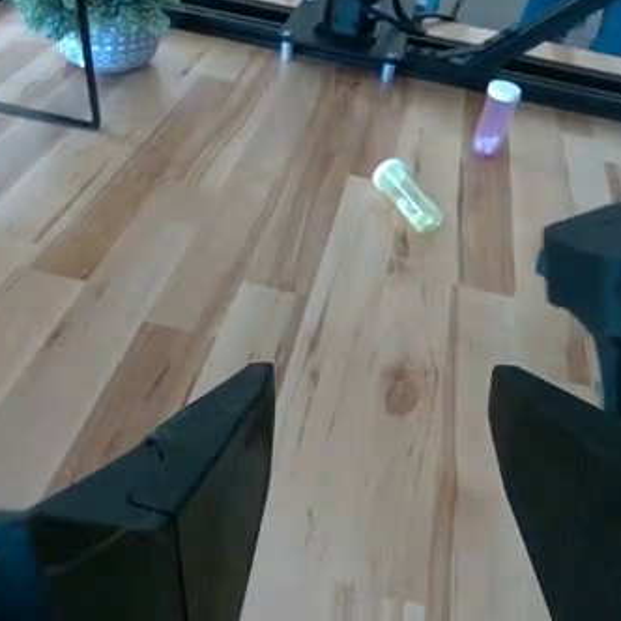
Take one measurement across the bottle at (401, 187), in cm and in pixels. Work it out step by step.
Physical size ≈ 6.4 cm
Edges: (380, 164), (436, 226)
Size in pixels = √((436 - 380)² + (226 - 164)²) = 84 px
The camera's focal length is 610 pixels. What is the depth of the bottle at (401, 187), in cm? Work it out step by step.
Depth = focal length × physical size / size in pixels = 610 × 6.4 / 84 = 46.5 cm
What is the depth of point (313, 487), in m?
0.289
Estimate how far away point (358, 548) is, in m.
0.271
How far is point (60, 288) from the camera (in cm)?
35.8
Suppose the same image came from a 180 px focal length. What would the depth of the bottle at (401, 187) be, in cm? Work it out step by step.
Depth = focal length × physical size / size in pixels = 180 × 6.4 / 84 = 13.7 cm
